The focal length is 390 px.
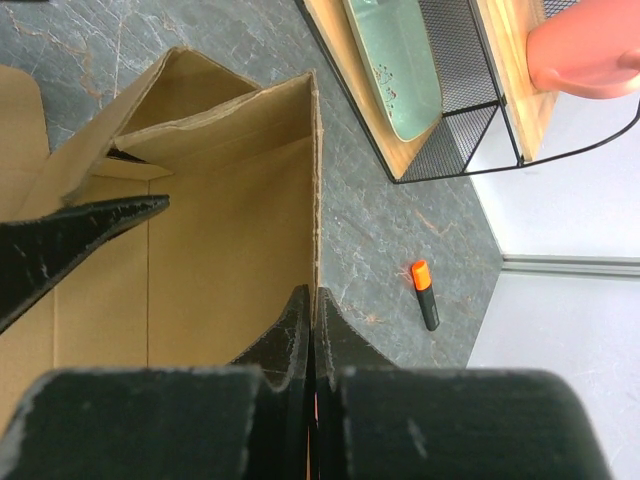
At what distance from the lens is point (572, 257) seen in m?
0.715

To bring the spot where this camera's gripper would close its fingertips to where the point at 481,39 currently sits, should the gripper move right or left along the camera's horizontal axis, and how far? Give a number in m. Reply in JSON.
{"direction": "right", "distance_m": 0.141}

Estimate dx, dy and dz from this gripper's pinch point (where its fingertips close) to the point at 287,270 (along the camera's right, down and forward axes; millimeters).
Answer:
(-11, -8, 14)

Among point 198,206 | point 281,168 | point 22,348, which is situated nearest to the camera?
point 281,168

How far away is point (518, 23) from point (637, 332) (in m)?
0.514

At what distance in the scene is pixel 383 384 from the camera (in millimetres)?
33

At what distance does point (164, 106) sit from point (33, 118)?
0.523ft

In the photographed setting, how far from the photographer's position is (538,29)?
1.218 feet

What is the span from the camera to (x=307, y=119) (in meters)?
0.126

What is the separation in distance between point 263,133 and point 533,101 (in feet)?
1.183

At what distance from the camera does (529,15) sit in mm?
382

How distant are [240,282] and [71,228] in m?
0.089

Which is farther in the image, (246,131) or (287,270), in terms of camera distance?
(287,270)

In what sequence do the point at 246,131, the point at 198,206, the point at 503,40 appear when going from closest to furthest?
the point at 246,131
the point at 198,206
the point at 503,40

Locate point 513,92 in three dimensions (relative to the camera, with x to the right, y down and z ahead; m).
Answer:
(0.178, -0.135, 0.352)

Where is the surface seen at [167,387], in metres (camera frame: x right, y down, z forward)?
(-0.013, 0.012, 0.033)

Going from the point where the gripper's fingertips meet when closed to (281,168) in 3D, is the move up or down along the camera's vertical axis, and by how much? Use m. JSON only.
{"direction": "up", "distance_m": 0.050}

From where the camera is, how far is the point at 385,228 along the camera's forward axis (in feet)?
1.615

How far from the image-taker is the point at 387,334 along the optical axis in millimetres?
496

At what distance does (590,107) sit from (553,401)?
2.057 feet

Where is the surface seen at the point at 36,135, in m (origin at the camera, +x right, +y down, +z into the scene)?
(-0.173, -0.065, 0.238)

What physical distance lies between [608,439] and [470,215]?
0.366 m

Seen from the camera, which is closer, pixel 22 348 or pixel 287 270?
pixel 287 270

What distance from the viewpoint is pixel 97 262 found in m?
0.258

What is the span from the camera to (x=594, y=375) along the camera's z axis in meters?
0.582

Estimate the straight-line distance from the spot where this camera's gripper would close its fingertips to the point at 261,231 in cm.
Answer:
4.1

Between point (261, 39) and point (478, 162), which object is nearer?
point (261, 39)
